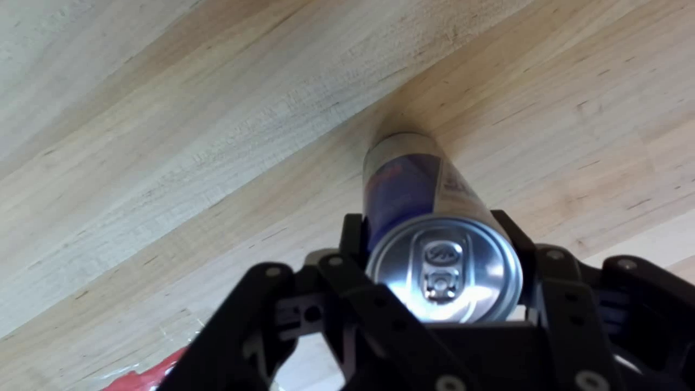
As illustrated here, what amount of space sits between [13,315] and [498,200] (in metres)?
0.36

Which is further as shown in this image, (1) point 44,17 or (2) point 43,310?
(2) point 43,310

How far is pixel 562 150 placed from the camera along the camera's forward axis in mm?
237

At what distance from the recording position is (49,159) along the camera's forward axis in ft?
0.83

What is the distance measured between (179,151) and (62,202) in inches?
3.61

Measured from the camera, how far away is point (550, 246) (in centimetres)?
13.2

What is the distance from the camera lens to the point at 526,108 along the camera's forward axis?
229 mm

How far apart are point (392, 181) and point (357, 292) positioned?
7.4cm

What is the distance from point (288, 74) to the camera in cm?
22.8

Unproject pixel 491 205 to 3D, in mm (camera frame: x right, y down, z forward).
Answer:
(88, 5, 251)

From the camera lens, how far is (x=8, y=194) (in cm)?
26.3

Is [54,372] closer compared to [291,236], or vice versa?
[291,236]

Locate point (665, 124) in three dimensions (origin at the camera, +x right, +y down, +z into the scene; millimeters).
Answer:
(181, -42, 229)

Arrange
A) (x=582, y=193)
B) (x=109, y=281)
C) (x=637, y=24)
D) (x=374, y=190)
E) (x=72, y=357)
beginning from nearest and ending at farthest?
(x=374, y=190) → (x=637, y=24) → (x=582, y=193) → (x=109, y=281) → (x=72, y=357)

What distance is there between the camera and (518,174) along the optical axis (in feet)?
0.80

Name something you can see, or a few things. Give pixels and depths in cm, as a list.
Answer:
- can (442,266): 13.2 cm

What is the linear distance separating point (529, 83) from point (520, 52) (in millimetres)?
18

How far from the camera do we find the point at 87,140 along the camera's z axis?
248 mm
